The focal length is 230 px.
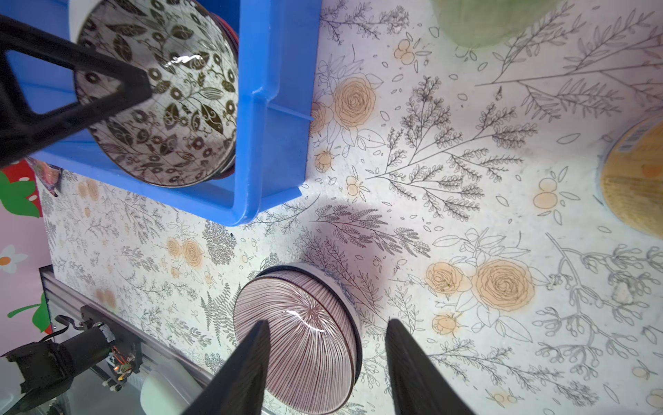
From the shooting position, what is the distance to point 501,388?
0.192 metres

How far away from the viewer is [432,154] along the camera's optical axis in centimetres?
18.5

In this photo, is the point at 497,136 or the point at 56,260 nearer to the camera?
the point at 497,136

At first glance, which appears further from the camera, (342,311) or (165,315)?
(165,315)

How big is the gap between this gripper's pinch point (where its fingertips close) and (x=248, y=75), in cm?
12.7

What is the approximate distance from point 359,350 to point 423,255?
0.089 m

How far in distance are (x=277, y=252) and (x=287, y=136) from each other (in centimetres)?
13.3

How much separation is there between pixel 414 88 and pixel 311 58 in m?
0.090

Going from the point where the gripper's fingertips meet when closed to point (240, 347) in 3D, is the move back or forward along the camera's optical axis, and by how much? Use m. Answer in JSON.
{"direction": "back", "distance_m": 0.017}

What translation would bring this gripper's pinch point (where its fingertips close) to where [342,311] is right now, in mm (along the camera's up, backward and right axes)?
(-26, -81, 12)

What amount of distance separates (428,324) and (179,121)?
28.1 centimetres

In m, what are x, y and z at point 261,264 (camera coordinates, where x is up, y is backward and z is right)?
(-0.070, -0.280, -0.079)

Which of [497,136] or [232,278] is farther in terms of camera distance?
[232,278]

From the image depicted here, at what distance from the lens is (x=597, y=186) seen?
14.9 cm

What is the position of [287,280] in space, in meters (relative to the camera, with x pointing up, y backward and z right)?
(-0.054, -0.172, -0.030)

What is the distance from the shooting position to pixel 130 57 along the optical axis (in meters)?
0.181

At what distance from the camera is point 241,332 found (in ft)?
0.680

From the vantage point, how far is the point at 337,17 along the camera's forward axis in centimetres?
19.8

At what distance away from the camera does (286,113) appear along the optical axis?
175 millimetres

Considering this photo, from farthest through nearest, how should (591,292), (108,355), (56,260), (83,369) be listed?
(56,260), (108,355), (83,369), (591,292)

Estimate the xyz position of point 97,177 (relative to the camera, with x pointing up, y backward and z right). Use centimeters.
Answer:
(2.1, -21.1, -20.9)

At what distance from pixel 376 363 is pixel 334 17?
30.6 centimetres

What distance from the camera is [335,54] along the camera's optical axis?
0.204 m

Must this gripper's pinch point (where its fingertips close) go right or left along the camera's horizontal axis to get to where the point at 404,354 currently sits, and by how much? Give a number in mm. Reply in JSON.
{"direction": "right", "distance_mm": 25}

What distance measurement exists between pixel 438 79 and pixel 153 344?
1.861 ft

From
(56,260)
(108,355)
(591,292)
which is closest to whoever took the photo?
(591,292)

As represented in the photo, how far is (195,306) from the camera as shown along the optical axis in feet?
1.141
